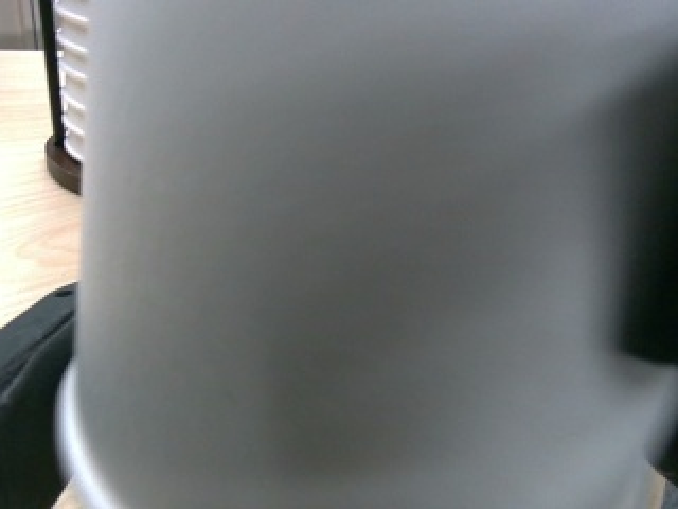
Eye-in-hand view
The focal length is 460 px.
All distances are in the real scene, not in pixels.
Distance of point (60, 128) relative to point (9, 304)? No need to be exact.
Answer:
roughly 13cm
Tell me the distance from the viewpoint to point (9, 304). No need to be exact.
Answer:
roughly 18cm
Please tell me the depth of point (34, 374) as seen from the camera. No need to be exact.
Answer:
roughly 6cm
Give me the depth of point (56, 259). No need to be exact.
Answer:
roughly 21cm
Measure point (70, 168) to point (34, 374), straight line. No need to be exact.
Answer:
roughly 23cm
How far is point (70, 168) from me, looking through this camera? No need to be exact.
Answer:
roughly 25cm
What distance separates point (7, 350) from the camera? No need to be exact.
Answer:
roughly 6cm
